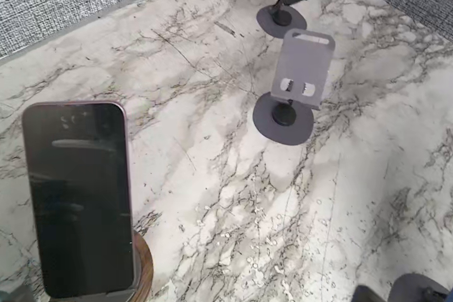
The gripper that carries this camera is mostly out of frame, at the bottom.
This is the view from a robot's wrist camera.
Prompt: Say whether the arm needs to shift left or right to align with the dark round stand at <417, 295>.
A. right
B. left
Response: A.

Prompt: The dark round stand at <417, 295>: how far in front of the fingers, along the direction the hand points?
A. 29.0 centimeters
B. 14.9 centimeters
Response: B.

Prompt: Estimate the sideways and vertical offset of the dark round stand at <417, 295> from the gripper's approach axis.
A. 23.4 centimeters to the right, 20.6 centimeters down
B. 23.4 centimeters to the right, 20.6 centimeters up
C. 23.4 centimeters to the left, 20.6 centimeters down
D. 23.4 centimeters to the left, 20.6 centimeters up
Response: A.

